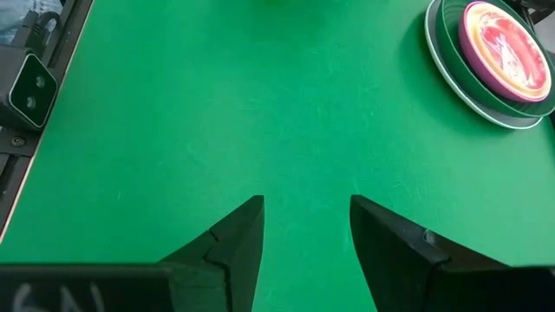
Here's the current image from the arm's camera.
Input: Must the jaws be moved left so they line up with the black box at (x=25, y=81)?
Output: yes
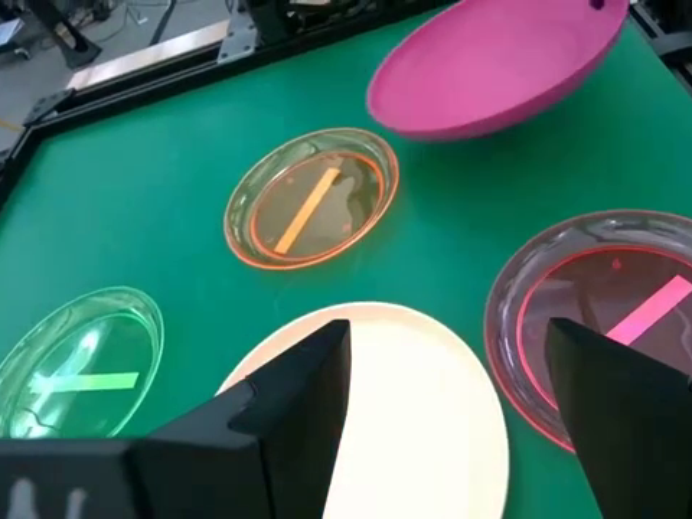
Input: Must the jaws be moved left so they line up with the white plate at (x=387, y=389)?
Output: yes
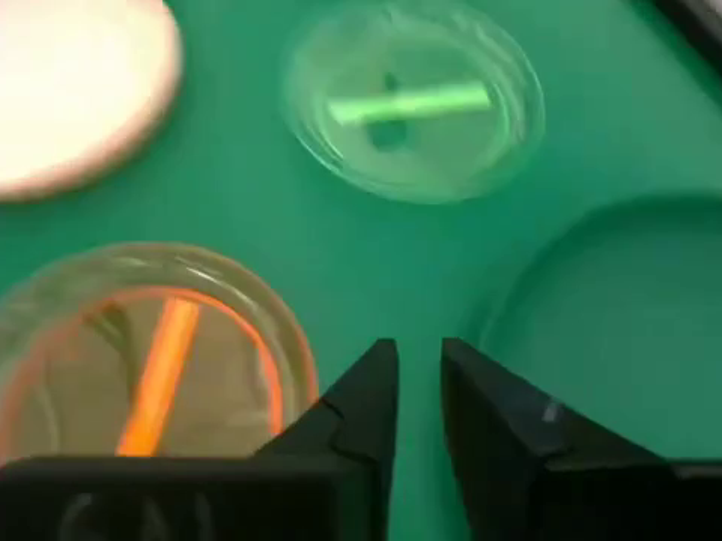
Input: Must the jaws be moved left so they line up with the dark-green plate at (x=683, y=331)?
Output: no
